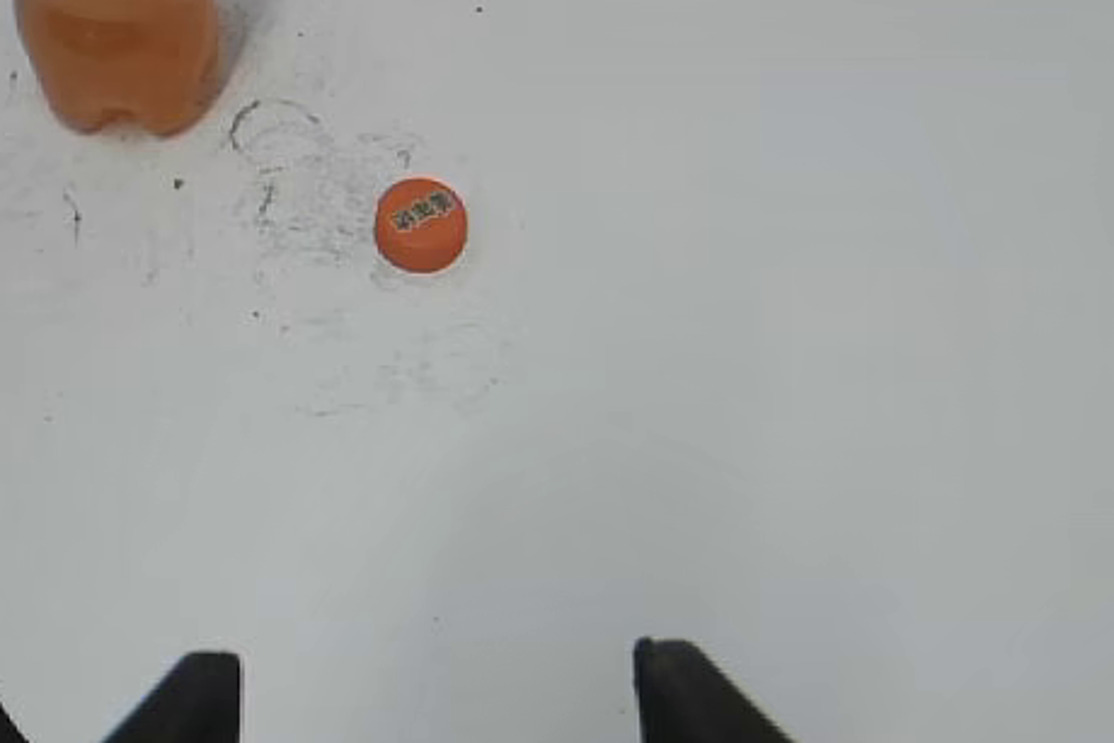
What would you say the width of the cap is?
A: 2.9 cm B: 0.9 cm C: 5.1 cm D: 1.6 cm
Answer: A
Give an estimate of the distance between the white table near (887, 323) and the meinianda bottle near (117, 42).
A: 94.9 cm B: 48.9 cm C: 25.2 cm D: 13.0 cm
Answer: C
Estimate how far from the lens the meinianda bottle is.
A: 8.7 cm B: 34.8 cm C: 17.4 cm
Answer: B
